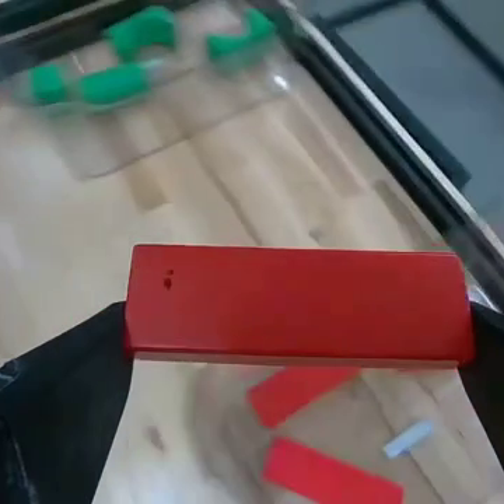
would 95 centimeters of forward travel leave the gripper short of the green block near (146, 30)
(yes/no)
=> No
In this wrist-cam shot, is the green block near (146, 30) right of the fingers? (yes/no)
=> No
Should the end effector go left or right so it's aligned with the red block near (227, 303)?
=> Left
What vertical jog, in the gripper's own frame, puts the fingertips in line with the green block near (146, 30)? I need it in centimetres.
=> Up 9.9 centimeters
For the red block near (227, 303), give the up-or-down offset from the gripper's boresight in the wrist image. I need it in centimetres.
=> Up 1.1 centimeters
